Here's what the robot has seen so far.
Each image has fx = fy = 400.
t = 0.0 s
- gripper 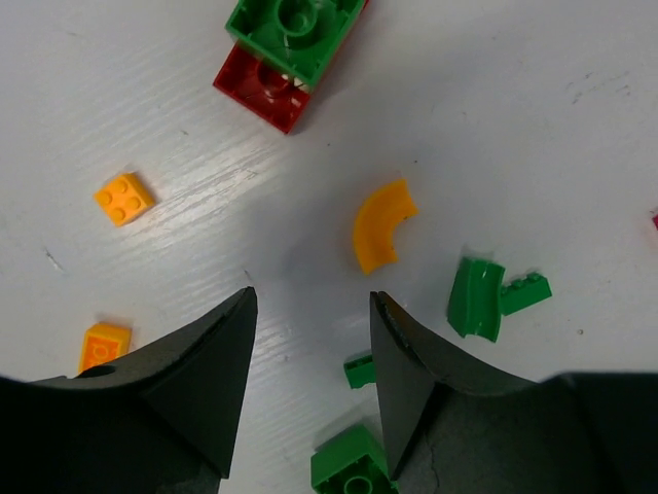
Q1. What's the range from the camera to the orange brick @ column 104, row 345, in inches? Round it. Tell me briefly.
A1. Depth: 7 in.

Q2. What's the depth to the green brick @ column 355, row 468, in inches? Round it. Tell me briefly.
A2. Depth: 7 in.

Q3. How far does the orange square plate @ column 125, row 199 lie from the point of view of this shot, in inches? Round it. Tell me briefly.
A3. About 6 in from the camera.

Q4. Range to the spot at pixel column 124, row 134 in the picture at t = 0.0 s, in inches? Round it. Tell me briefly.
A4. Looks like 6 in.

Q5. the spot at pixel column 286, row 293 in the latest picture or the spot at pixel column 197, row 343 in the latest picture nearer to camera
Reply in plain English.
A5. Going with the spot at pixel column 197, row 343 in the latest picture.

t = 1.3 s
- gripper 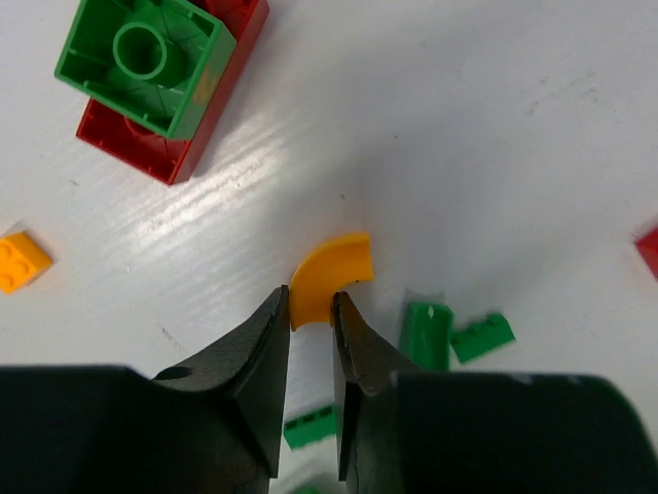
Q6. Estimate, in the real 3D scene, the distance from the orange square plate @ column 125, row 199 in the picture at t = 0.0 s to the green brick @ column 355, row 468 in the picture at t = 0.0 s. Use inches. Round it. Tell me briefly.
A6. I get 6 in.

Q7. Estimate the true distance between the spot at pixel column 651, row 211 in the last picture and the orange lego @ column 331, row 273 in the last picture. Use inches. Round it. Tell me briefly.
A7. ~5 in

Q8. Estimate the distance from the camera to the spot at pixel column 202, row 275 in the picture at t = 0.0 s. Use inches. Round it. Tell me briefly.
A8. 7 in, roughly.

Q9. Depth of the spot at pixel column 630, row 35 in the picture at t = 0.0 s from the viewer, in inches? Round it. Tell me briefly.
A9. Its depth is about 7 in.

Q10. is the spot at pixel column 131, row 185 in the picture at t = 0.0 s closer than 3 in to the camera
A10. No.

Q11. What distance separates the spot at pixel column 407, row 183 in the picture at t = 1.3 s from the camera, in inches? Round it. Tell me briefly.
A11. Roughly 6 in from the viewpoint.

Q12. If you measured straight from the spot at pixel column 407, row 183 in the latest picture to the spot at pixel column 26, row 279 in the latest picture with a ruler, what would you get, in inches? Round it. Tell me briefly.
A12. About 6 in apart.

